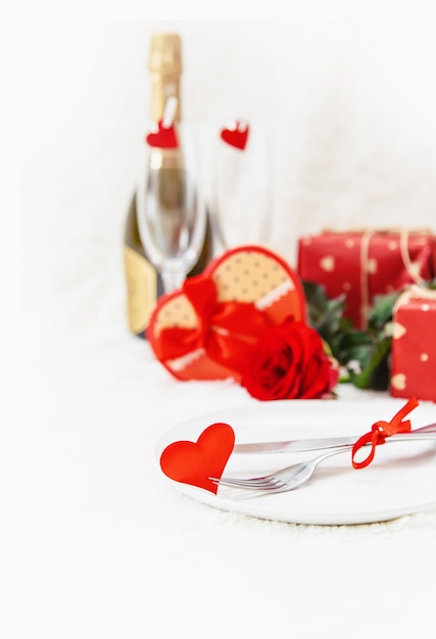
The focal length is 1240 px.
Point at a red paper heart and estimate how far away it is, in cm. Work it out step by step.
Pixel: (199, 457)
Endpoints: (167, 476), (234, 436)
Size in pixels = sqrt((234 - 167)^2 + (476 - 436)^2) = 78 px
True size ≈ 5.2 cm
Distance from the camera = focal length * true size / size in pixels = 1240 * 5.2 / 78 = 82.7 cm
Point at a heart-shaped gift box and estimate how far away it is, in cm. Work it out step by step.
Pixel: (225, 313)
Endpoints: (159, 360), (288, 266)
Size in pixels = sqrt((288 - 159)^2 + (360 - 266)^2) = 160 px
True size ≈ 14.4 cm
Distance from the camera = focal length * true size / size in pixels = 1240 * 14.4 / 160 = 111.6 cm
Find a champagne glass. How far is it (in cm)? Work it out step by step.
Pixel: (173, 205)
Endpoints: (171, 291), (173, 101)
Size in pixels = sqrt((173 - 171)^2 + (291 - 101)^2) = 190 px
True size ≈ 18.8 cm
Distance from the camera = focal length * true size / size in pixels = 1240 * 18.8 / 190 = 122.7 cm
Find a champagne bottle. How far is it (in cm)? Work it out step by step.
Pixel: (132, 241)
Endpoints: (142, 335), (168, 35)
Size in pixels = sqrt((168 - 142)^2 + (335 - 35)^2) = 301 px
True size ≈ 31.1 cm
Distance from the camera = focal length * true size / size in pixels = 1240 * 31.1 / 301 = 128.1 cm
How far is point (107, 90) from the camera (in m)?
1.467
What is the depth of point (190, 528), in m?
0.828
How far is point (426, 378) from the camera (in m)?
1.047
